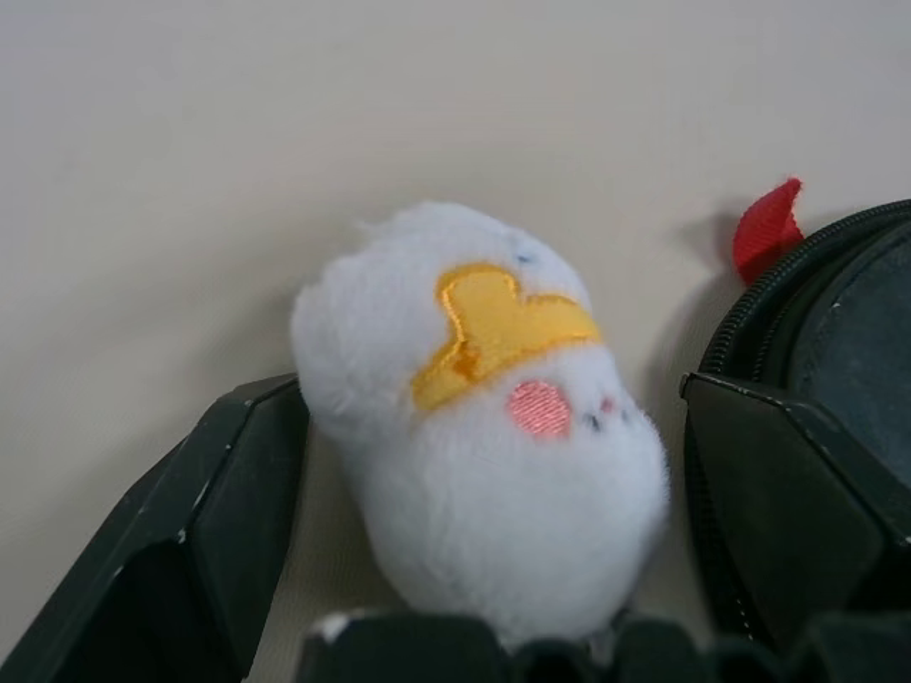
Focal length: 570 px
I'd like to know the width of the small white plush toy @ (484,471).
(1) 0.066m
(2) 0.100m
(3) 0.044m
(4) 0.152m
(3) 0.044m
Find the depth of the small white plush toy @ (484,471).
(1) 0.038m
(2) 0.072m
(2) 0.072m
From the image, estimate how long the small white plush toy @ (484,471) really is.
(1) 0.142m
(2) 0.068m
(2) 0.068m
